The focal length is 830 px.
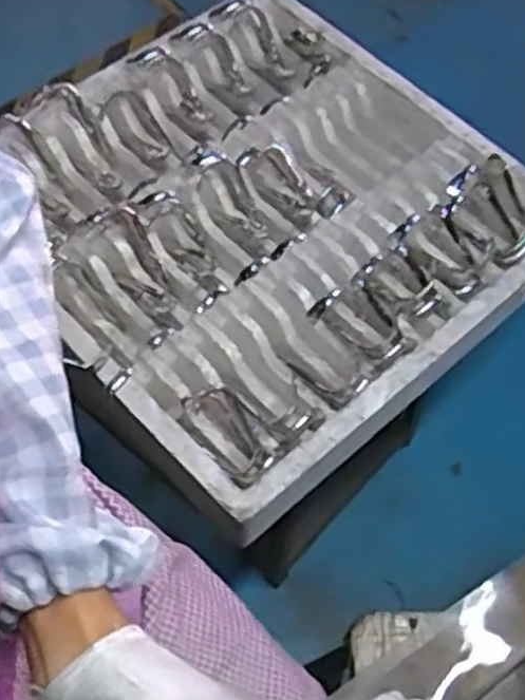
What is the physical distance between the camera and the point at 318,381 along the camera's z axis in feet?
2.88

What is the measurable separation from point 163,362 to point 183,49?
450 millimetres

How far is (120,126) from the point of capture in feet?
3.40

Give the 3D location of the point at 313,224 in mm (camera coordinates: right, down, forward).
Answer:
(59, -145, 985)

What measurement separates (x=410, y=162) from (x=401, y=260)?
0.487ft

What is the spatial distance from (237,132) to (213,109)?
7.2 centimetres

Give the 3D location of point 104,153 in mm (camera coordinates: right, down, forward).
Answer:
(-192, -236, 1029)

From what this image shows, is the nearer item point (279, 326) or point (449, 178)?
point (279, 326)

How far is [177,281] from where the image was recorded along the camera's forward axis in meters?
0.94

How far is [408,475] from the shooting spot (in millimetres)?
1512

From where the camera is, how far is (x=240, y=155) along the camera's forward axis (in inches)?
39.28

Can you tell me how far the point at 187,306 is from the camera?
37.15 inches

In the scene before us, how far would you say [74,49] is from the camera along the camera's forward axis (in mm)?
2117

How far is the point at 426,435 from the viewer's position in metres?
1.56

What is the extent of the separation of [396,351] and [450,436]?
0.69 m

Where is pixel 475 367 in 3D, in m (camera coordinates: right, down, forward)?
(0.412, 0.037, 1.621)

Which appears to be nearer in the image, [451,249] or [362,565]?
[451,249]

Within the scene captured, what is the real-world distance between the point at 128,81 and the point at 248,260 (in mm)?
286

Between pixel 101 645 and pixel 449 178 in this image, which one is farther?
pixel 449 178

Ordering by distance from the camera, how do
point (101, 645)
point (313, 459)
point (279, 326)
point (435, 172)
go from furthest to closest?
1. point (435, 172)
2. point (279, 326)
3. point (313, 459)
4. point (101, 645)

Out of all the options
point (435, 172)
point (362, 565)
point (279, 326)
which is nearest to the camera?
point (279, 326)

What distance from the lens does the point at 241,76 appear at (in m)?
1.10

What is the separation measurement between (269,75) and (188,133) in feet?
0.48
